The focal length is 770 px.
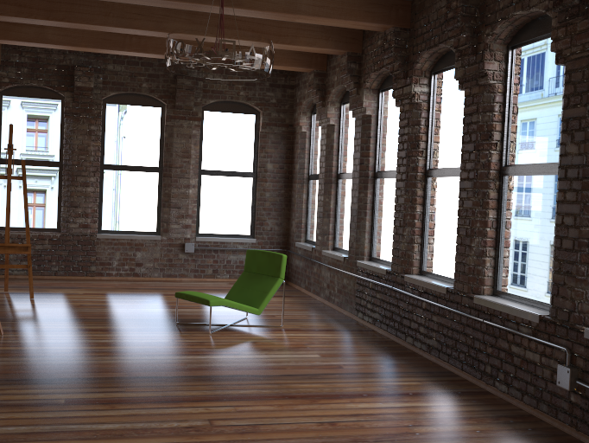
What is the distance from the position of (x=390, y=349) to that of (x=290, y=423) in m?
2.63

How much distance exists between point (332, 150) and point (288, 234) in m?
2.37

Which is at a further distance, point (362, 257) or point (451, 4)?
point (362, 257)

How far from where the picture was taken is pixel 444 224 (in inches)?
280

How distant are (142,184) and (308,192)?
2.58m

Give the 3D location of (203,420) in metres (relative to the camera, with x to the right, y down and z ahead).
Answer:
(-0.57, 1.24, 4.76)

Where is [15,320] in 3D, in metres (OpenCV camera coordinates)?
(-2.85, 1.01, 7.92)

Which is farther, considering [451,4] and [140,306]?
[140,306]

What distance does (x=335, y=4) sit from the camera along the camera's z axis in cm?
737

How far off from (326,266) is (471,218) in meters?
4.04

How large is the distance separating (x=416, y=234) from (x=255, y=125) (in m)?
5.37

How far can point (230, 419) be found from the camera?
4.82 metres

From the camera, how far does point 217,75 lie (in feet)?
20.1

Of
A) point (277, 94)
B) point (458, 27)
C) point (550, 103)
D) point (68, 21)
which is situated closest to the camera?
point (550, 103)

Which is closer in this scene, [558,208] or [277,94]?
[558,208]

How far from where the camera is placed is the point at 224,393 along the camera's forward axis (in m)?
5.43

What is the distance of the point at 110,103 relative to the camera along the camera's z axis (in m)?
11.8

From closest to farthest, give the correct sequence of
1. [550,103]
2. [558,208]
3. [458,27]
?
[558,208] < [550,103] < [458,27]

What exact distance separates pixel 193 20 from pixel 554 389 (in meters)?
5.59

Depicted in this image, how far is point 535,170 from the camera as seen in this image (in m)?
5.63

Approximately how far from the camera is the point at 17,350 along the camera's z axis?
6513 millimetres

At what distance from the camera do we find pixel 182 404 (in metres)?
5.11

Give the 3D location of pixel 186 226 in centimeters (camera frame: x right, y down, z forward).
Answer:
(-167, 7, 1195)
